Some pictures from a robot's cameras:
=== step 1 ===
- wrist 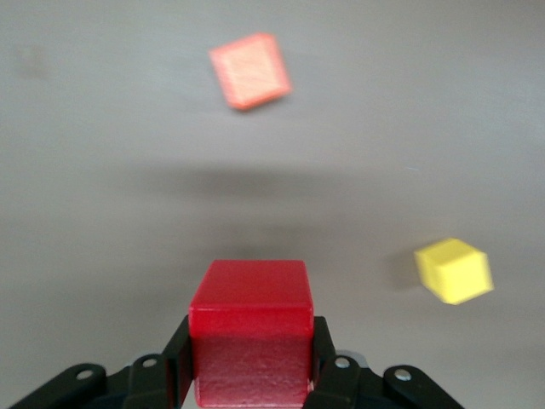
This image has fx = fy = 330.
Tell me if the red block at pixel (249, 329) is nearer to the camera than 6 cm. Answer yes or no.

no

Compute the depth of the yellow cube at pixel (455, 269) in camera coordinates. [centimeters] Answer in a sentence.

Its depth is about 35.1 cm.

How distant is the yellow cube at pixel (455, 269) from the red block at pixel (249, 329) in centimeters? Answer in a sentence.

They're about 29.9 cm apart.

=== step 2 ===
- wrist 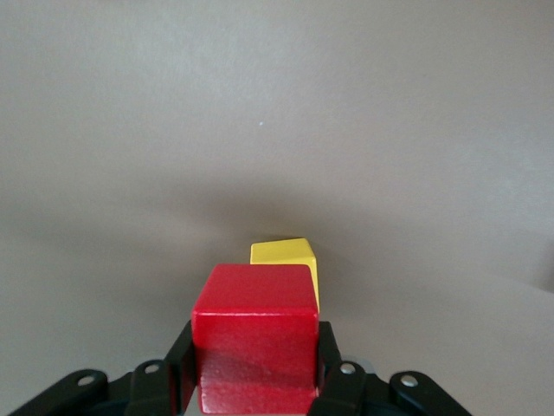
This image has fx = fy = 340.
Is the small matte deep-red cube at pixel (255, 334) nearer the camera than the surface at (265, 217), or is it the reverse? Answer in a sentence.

I'd say the small matte deep-red cube at pixel (255, 334).

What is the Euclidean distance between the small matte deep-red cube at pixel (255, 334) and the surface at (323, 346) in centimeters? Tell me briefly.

Best guess: 2.7 cm.

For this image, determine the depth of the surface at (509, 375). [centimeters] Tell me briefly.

Roughly 35.2 cm from the viewpoint.

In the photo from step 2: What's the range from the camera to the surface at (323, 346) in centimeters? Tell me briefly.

About 13.2 cm from the camera.

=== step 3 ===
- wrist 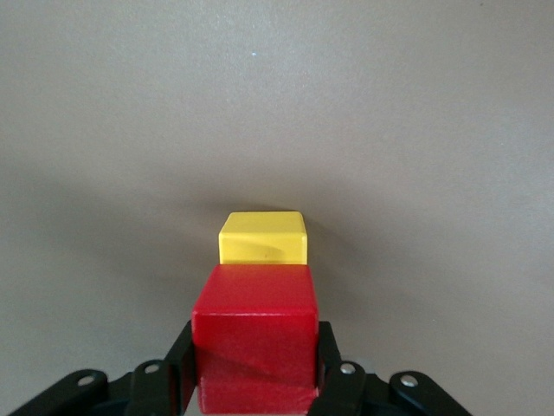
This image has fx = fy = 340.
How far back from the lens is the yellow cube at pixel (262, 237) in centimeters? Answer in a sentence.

It's about 18.9 cm away.

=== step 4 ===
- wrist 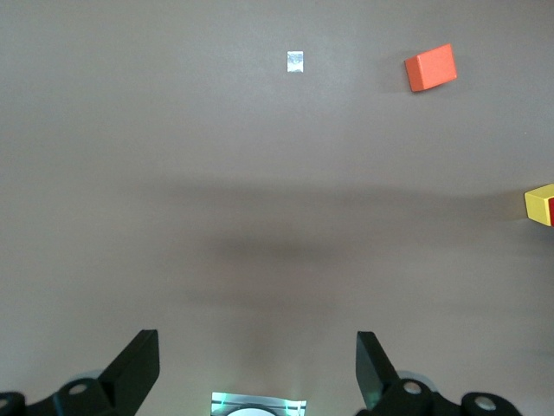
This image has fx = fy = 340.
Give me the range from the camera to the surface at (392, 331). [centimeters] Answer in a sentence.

That's 64.2 cm.

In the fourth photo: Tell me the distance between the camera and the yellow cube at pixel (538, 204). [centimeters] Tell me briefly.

About 54.7 cm from the camera.

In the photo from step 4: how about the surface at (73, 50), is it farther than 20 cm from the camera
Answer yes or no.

yes

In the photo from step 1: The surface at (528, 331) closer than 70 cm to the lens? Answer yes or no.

yes

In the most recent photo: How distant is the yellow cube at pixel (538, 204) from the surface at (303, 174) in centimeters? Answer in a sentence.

The distance is about 39.1 cm.

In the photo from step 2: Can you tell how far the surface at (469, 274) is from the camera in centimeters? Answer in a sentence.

The camera is 32.1 cm from the surface at (469, 274).

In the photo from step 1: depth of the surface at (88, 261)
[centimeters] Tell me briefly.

About 35.3 cm.

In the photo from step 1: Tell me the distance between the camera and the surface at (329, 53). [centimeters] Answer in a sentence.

I'd estimate 33.0 cm.

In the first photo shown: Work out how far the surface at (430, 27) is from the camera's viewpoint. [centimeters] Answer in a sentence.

It's roughly 33.5 cm from the lens.

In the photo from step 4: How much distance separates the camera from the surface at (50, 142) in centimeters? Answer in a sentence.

Its depth is about 54.9 cm.

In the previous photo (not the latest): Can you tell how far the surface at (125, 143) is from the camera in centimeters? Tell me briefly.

About 22.1 cm.

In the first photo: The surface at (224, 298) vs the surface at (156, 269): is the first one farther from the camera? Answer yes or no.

no

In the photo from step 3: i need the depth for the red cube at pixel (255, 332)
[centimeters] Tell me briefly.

Around 13.3 cm.

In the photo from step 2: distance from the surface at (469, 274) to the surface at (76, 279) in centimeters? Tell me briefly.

36.2 cm

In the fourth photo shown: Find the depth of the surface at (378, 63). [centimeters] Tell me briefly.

51.9 cm.

